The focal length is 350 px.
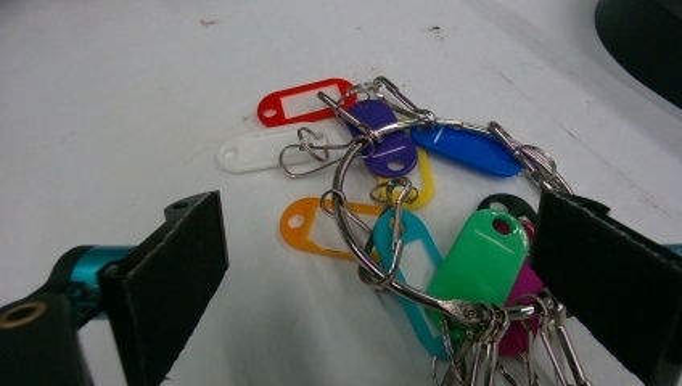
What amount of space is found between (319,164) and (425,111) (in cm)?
5.1

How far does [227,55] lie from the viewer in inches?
7.64

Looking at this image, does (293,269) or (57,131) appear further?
(57,131)

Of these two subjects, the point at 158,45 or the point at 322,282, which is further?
the point at 158,45

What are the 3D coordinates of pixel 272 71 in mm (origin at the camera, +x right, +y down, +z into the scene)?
(-36, -64, 185)

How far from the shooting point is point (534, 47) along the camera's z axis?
18.5 centimetres

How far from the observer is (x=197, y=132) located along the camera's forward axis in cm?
16.3

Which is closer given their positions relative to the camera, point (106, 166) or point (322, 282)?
point (322, 282)

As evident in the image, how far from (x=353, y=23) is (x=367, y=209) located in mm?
128

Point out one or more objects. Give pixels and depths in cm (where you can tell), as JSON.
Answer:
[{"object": "green tag", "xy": [478, 261], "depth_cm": 11.0}, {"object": "teal tag", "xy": [406, 266], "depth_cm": 10.9}, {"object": "red tag", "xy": [301, 100], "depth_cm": 16.8}, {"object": "large metal ring", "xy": [362, 217]}, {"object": "magenta tag", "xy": [521, 293], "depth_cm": 10.6}]

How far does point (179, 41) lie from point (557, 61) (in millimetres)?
208

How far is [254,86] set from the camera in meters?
0.179

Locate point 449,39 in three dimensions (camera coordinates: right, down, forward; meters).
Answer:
(0.060, -0.084, 0.192)

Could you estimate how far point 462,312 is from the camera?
9.7 centimetres

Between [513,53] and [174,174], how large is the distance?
0.585 ft

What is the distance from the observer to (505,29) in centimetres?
19.4

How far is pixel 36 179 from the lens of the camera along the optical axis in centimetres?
15.2

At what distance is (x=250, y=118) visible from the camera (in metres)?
0.166
